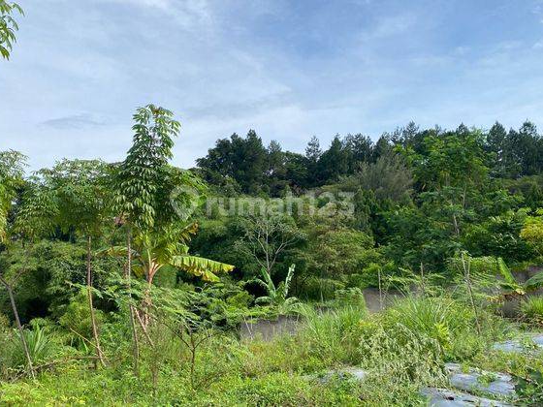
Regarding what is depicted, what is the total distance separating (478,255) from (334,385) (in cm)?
697

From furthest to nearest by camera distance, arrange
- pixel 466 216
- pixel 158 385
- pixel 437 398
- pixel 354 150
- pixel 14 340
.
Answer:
1. pixel 354 150
2. pixel 466 216
3. pixel 14 340
4. pixel 158 385
5. pixel 437 398

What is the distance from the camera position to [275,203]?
1949cm

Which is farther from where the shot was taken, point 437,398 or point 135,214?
point 135,214

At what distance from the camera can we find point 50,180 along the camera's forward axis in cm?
779

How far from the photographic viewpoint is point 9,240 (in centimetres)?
884

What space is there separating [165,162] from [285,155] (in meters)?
32.6

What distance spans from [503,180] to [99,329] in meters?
24.4

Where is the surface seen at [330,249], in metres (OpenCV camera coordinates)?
(2.03, 1.59, 16.83)

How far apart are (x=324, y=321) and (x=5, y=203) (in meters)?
5.89

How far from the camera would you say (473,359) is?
15.1 ft

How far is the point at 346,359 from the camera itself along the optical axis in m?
5.05

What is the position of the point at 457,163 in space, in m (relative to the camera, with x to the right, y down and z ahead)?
(3.83, -0.83, 10.07)

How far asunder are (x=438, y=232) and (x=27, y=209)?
7.65m

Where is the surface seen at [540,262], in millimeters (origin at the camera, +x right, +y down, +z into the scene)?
(5585, 1217, 10177)

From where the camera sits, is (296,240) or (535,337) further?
(296,240)

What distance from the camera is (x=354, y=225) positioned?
20998 millimetres

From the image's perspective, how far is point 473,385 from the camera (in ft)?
12.7

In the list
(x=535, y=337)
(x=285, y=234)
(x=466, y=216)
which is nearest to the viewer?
(x=535, y=337)

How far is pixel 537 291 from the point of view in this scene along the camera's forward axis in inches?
365

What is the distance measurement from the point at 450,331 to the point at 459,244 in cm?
441

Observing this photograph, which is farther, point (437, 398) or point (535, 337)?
point (535, 337)

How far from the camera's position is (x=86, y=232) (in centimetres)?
820
